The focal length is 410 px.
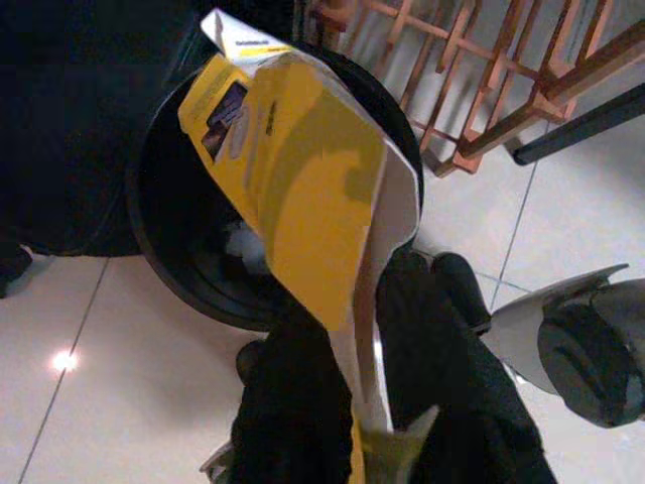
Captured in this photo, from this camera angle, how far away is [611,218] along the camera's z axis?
621mm

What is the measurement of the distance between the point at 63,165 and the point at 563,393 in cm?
42.9

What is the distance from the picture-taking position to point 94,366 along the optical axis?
0.563 m

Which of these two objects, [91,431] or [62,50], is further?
[91,431]

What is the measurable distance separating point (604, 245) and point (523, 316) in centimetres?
36.8

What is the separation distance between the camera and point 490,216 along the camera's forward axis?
2.014ft

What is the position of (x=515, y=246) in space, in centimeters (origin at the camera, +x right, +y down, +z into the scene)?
(28.8, 0.6, 61.6)

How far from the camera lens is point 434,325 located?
0.220 ft

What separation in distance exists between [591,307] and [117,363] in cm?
56.5

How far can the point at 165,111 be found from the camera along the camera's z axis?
32.7 centimetres

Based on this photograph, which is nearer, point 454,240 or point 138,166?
point 138,166

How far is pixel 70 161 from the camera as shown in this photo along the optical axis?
1.102ft

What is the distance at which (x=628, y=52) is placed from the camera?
0.913ft

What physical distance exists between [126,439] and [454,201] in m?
0.575

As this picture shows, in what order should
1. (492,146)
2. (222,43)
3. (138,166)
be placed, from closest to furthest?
(222,43), (138,166), (492,146)

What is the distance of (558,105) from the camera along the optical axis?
0.359 m

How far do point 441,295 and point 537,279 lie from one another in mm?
625

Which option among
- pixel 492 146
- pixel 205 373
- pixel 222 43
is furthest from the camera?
pixel 205 373

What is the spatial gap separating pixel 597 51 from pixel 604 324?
0.203m

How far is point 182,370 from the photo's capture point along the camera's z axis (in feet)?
1.875

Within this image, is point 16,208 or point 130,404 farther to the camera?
point 130,404

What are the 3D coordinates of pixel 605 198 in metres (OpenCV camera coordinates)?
(0.430, -0.068, 0.622)

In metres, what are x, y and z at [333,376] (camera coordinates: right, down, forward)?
(0.001, 0.022, 0.067)
